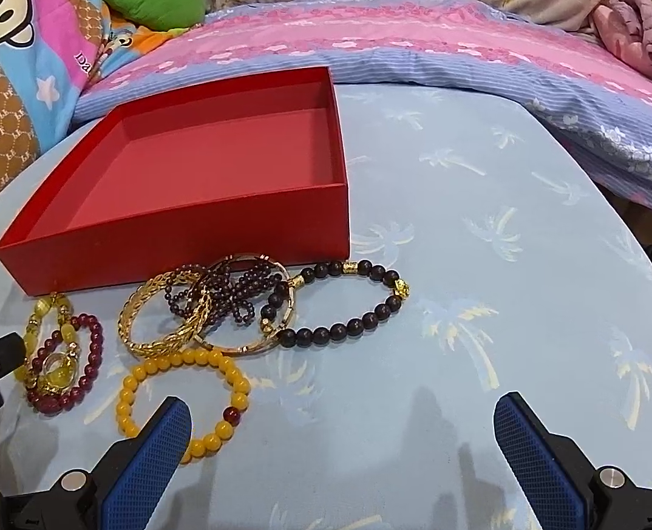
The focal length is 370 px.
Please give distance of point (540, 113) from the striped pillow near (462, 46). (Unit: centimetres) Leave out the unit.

20.3

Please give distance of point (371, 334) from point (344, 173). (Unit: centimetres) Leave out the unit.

8.0

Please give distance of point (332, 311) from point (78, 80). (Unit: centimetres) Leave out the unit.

64.1

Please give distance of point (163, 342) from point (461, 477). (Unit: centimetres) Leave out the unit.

14.5

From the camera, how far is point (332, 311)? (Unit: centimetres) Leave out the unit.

18.9

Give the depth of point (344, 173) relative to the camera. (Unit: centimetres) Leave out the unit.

18.4

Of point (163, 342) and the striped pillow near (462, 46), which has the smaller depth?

point (163, 342)

